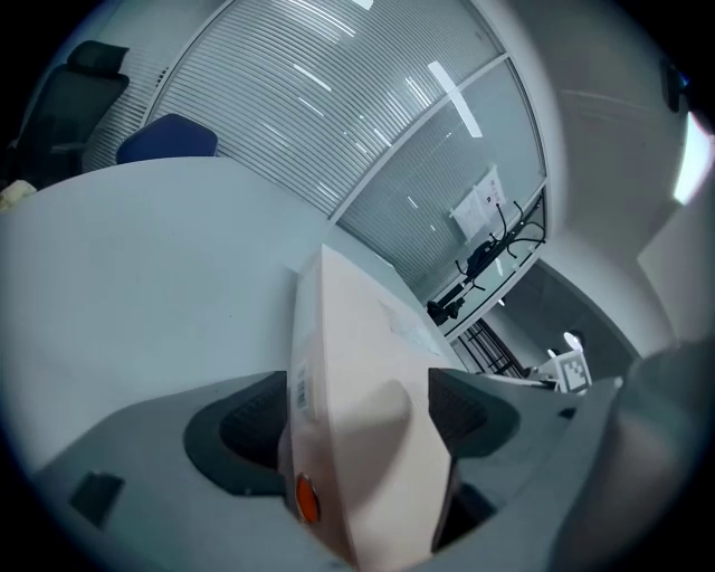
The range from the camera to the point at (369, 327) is 6.0 inches.
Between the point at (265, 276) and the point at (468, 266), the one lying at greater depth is the point at (468, 266).
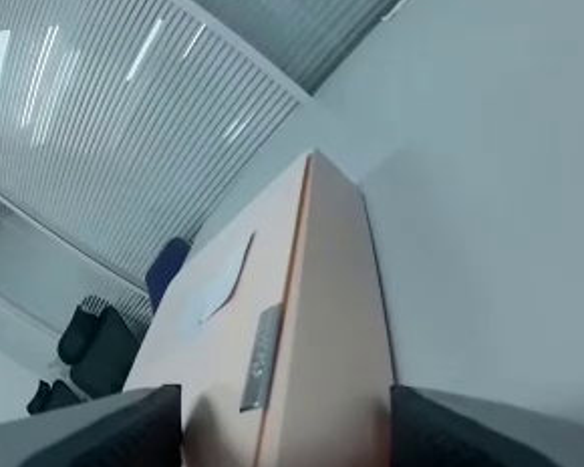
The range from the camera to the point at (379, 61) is 17.7 inches.
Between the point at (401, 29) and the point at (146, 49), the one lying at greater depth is the point at (146, 49).
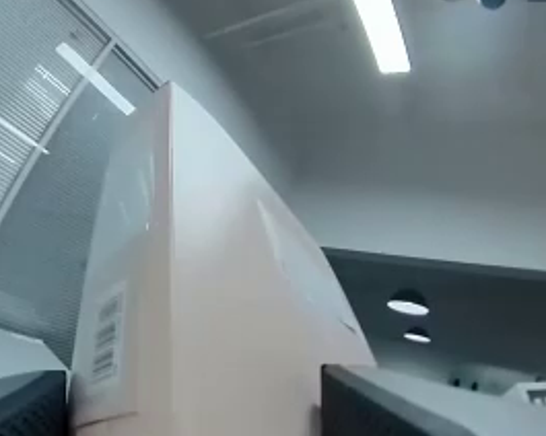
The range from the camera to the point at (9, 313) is 42.1 inches.
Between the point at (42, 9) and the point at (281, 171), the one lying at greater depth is the point at (281, 171).
